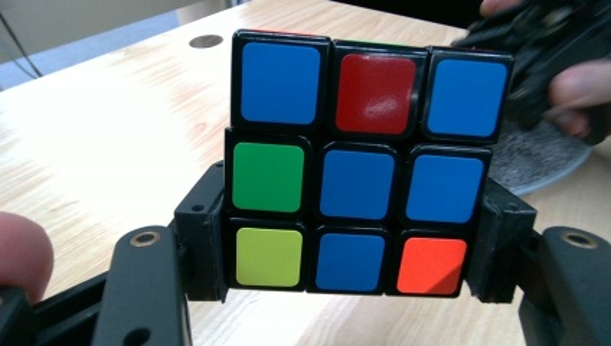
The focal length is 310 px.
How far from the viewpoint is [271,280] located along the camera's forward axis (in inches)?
3.30

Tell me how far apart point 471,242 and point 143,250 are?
7.9 cm

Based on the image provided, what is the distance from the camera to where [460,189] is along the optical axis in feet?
0.252

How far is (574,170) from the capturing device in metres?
0.249

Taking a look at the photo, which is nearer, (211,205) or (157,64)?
(211,205)

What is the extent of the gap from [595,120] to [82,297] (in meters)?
0.286

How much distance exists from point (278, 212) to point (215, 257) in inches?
0.74

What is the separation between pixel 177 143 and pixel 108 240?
4.13 inches

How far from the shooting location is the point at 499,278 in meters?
0.076

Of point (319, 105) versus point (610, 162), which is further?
point (610, 162)

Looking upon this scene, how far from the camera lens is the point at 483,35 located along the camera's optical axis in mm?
240

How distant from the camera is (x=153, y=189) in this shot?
24.5 cm

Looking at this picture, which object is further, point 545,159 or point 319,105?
point 545,159

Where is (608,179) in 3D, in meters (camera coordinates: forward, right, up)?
(0.241, 0.235, -0.005)

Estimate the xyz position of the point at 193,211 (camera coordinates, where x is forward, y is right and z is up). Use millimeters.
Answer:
(76, -27, -9)

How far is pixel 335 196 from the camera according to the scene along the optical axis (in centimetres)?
7.8

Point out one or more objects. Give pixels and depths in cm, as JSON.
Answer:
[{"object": "cloth", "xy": [525, 154], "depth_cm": 24.1}, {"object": "cube", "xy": [363, 169], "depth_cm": 7.6}]

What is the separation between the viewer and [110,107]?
333 mm
